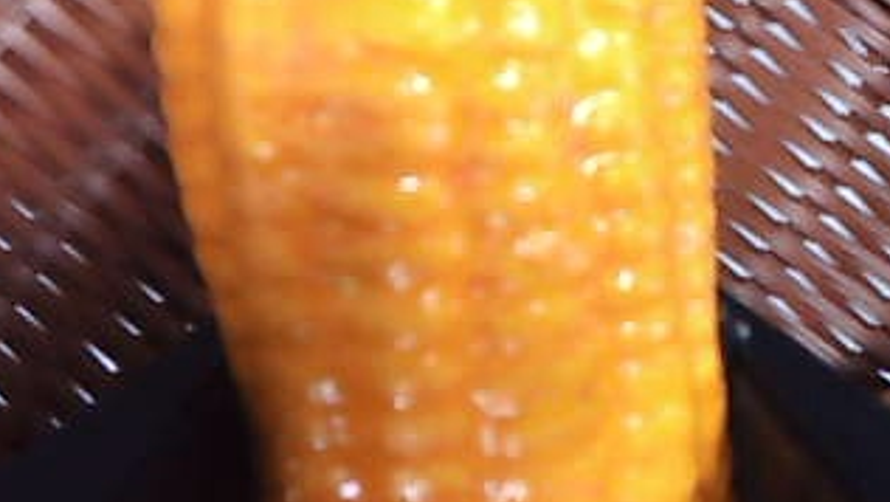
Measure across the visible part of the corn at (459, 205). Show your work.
Real size ≈ 4.3 cm
Endpoints: (191, 221), (711, 191)
Size in pixels = √((711 − 191)² + (221 − 191)²) = 521 px
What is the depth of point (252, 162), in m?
0.10
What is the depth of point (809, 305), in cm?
19.2
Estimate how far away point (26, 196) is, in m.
0.18
